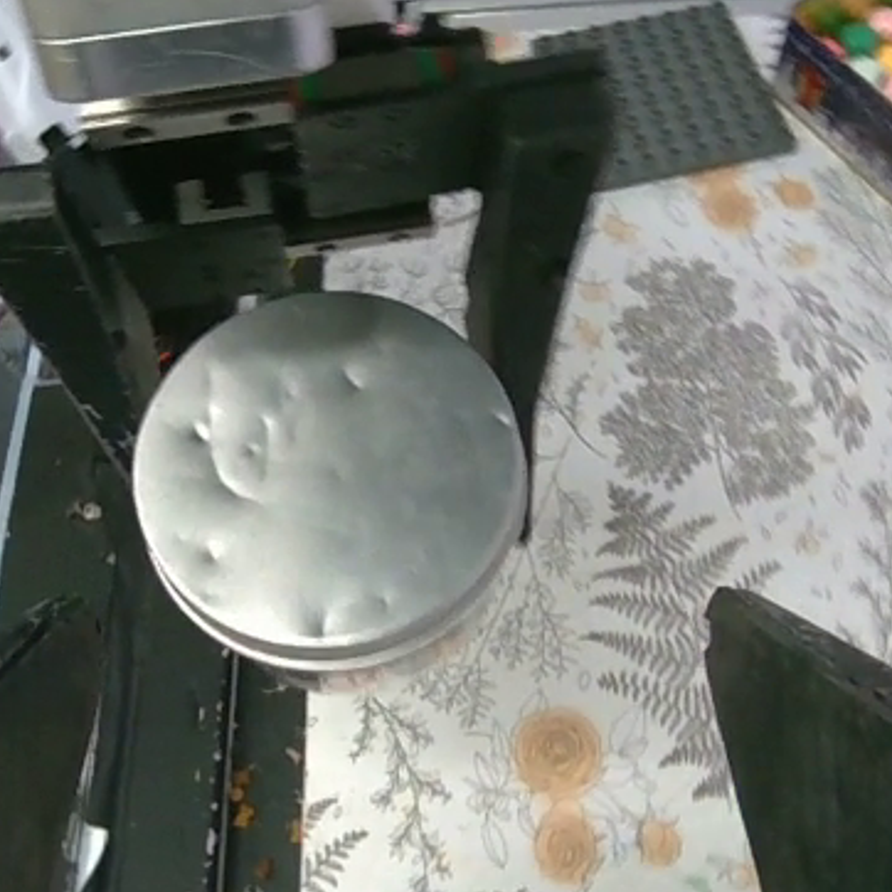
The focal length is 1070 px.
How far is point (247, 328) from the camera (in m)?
0.240
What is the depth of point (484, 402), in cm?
23.1
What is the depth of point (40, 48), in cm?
14.4
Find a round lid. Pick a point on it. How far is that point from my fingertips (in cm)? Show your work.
Where the fingertips would meet: pixel (401, 614), depth ≈ 14.9 cm
Round lid: pixel (328, 444), depth ≈ 22.8 cm
Ahead = object depth − fingertip depth = 22.8 − 14.9 = 7.9 cm
Right of the fingertips ≈ -1.6 cm
Down from the fingertips ≈ -2.6 cm
Straight-line distance = √(ahead² + right² + down²) = √(7.9² + (-1.6)² + (-2.6)²) = 8.5 cm
